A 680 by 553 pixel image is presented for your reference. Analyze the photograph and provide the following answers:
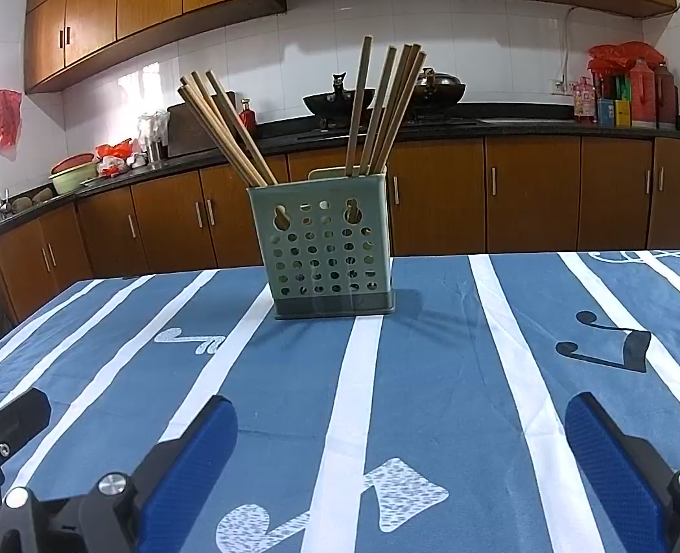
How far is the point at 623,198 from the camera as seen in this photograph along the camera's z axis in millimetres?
1366

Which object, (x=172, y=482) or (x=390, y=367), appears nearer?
(x=172, y=482)

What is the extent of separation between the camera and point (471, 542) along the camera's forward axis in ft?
0.531

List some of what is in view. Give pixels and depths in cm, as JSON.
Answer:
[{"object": "kitchen cabinets", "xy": [534, 191], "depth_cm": 142.3}]

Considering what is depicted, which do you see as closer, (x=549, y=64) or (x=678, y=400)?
(x=678, y=400)

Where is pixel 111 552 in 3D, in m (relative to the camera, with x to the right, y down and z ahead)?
(-0.045, 0.048, 0.051)

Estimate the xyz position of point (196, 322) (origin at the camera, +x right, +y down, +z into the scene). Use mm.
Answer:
(-170, 52, 445)

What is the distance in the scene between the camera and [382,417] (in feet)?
0.869

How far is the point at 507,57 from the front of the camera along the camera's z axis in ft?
5.596

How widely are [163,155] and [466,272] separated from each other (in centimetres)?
206.4

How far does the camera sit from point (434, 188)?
1475 mm

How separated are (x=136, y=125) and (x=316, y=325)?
2.262 m

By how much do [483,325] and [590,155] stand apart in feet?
4.623

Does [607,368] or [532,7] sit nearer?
[607,368]

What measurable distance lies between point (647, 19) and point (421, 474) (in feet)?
8.431

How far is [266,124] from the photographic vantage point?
6.492ft

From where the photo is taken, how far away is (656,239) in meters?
1.401

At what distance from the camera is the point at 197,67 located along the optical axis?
1905mm
